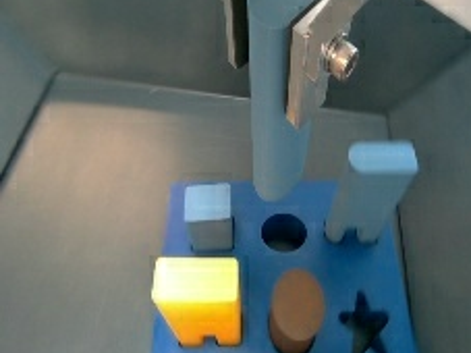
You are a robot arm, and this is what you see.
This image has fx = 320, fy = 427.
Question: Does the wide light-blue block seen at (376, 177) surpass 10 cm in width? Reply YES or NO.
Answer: NO

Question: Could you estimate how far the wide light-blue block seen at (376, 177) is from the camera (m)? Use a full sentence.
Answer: The distance between the lens and the wide light-blue block seen at (376, 177) is 0.246 m.

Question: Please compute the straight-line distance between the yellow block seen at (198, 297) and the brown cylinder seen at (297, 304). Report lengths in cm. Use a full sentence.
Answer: The brown cylinder seen at (297, 304) lies at a distance from the yellow block seen at (198, 297) of about 8.5 cm.

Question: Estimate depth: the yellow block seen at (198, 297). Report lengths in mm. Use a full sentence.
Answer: The range from the camera to the yellow block seen at (198, 297) is 198 mm.

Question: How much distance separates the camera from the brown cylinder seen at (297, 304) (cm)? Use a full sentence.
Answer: In camera coordinates, the brown cylinder seen at (297, 304) has a depth of 24.7 cm.

